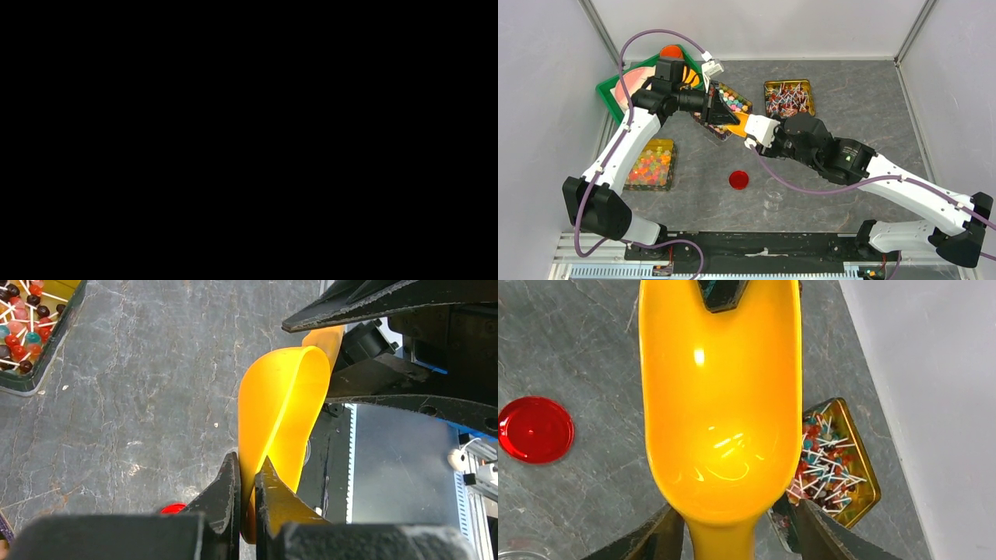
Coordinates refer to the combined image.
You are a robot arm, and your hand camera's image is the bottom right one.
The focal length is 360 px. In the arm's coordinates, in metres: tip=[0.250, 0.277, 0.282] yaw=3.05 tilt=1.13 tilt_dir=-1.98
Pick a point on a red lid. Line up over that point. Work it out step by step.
Red lid: at (535, 429)
Spot straight below the gripper: (600, 515)
Offset right in the image ≈ -0.066 m
Offset up in the image ≈ 0.081 m
Image right, in the arm's axes = (cos(yaw), sin(yaw)) = (cos(3.05), sin(3.05)) = (-0.996, 0.091)
Image up, in the arm's axes = (-sin(yaw), cos(yaw)) = (-0.091, -0.996)
Move = offset right × image right + offset up × image up = -0.066 × (-0.996, 0.091) + 0.081 × (-0.091, -0.996) = (0.058, -0.087) m
Target = tip + move = (0.250, 0.277) + (0.058, -0.087) = (0.308, 0.190) m
Length of the move = √(0.058² + (-0.087)²) = 0.105 m
Already lined up (within 0.02 m)? 0.105 ≥ 0.02, so no
